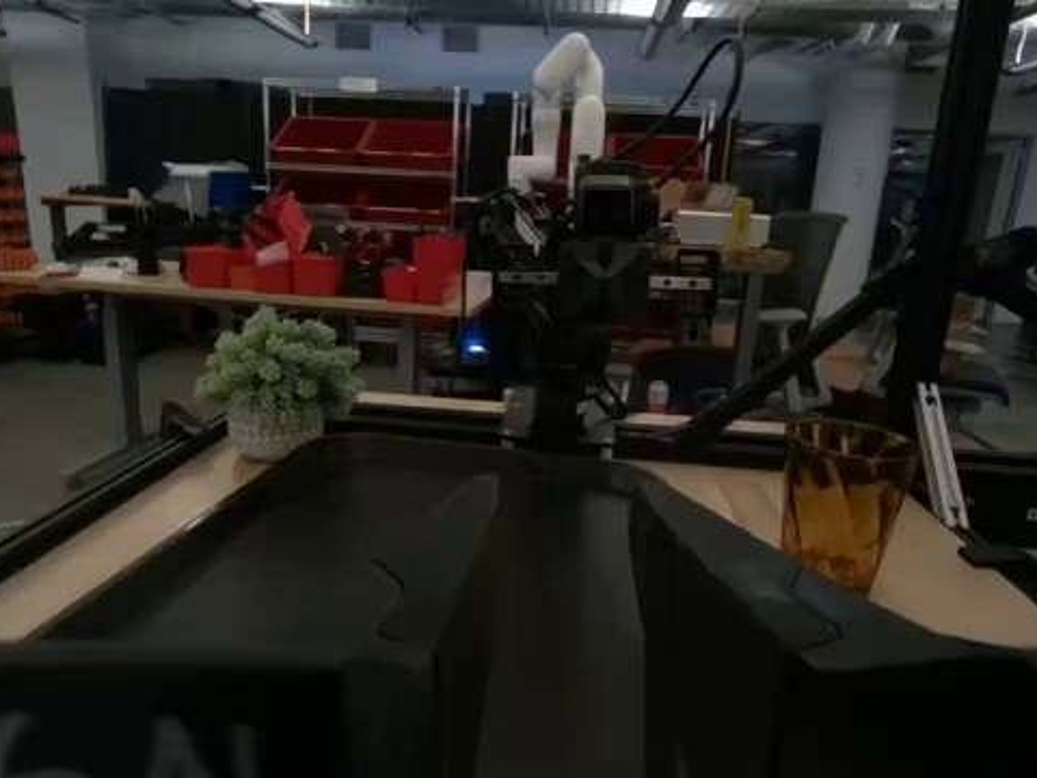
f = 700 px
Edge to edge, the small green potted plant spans 0.131 m.
